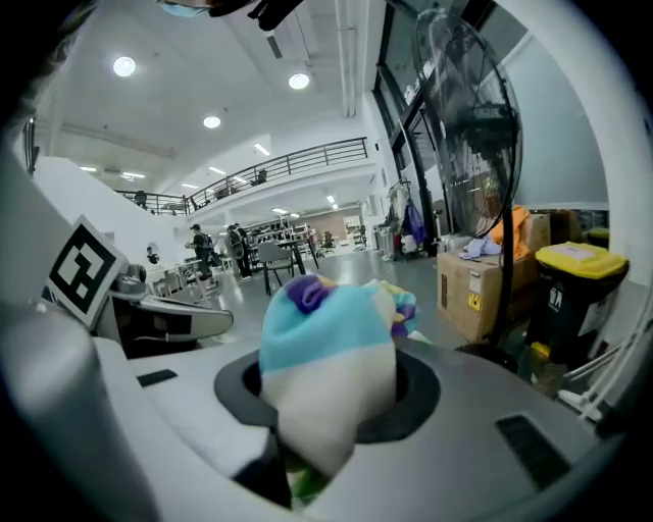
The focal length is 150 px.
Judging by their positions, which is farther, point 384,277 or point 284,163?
point 284,163

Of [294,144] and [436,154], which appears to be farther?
[294,144]

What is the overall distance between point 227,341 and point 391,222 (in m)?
3.769

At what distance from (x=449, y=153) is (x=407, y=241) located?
1562 millimetres

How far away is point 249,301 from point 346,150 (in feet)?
17.006

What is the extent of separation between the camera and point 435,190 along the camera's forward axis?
2108mm

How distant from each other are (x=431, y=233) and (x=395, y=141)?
225.3cm

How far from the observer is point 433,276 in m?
1.757

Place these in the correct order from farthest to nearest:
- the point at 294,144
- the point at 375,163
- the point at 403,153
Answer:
the point at 294,144
the point at 375,163
the point at 403,153

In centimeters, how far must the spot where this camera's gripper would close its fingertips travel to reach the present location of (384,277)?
221.4

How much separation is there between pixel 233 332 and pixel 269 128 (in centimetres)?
640.6

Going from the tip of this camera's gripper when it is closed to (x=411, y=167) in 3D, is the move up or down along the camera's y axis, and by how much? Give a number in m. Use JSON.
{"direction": "up", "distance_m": 1.847}

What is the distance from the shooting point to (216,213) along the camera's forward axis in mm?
5201

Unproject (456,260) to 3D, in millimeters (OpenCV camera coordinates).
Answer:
(789, 32, 801)

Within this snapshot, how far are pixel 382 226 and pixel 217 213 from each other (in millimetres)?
5966

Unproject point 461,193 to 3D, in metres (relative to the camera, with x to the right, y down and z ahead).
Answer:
(1.675, -0.790, 1.524)

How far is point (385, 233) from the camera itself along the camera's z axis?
301.3 cm

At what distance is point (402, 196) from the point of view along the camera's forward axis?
257.9 centimetres

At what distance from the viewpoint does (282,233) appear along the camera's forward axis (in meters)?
5.451

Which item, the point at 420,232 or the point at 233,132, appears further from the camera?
the point at 233,132

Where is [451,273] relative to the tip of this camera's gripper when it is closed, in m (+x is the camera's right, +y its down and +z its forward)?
(0.795, 0.066, 0.737)

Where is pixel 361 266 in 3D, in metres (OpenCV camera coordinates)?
(0.648, 0.225, 3.055)

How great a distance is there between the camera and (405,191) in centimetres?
254.6

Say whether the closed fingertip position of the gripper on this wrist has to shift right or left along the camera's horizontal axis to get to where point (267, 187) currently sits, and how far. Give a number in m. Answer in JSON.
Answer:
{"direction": "left", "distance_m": 2.082}

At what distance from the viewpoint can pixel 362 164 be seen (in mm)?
4377

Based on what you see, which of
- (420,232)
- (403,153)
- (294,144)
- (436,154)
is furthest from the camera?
(294,144)

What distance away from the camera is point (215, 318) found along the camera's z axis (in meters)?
0.138
